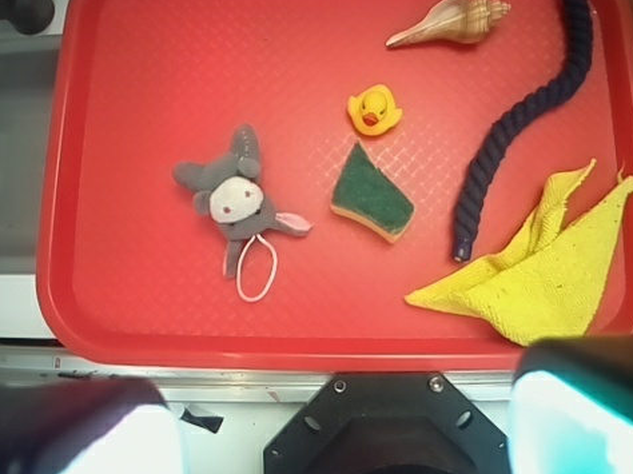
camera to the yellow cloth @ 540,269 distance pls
269 mm

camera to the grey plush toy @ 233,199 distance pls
258 mm

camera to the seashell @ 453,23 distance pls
300 mm

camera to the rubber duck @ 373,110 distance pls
294 mm

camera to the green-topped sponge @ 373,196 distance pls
272 mm

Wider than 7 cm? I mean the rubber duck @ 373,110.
No

